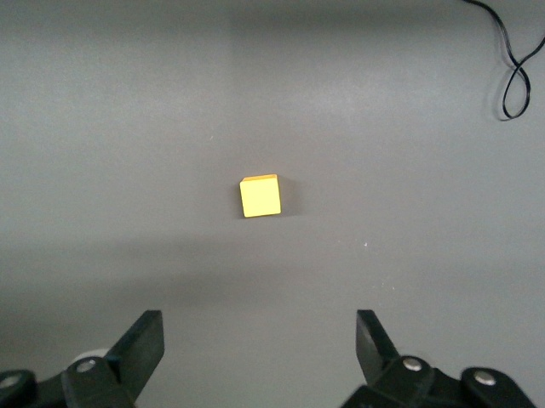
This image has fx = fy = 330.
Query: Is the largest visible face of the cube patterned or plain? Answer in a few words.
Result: Plain, with no visible pattern
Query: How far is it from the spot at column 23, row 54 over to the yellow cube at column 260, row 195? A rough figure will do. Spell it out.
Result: Three hundred ninety-five millimetres
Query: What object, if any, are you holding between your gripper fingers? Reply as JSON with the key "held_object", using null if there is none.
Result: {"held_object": null}
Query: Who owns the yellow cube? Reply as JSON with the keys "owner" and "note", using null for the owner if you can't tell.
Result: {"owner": null, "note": "The photo doesn't show who owns the cube, so I can't tell."}
